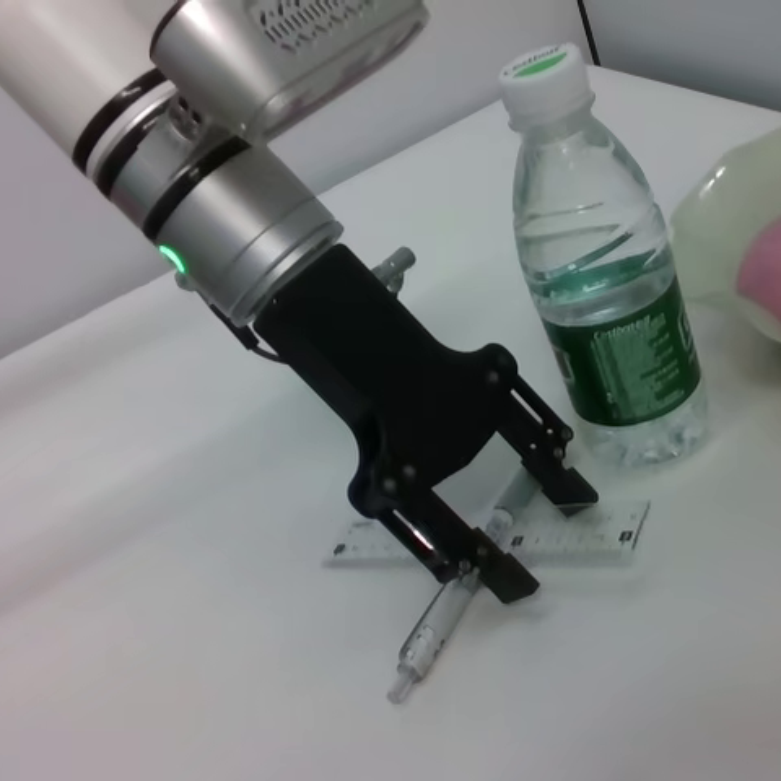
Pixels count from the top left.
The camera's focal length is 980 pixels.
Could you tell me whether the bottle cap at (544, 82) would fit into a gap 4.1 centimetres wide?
yep

